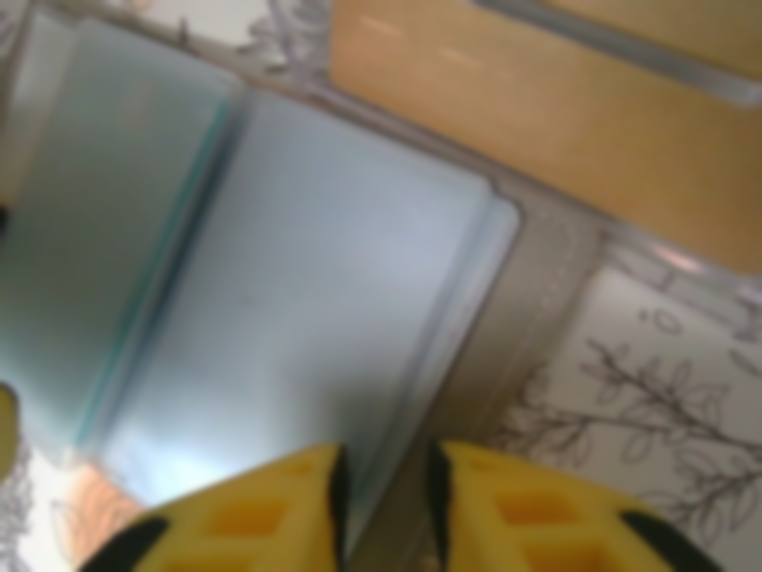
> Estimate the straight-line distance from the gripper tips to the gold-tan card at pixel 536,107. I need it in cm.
7.1 cm
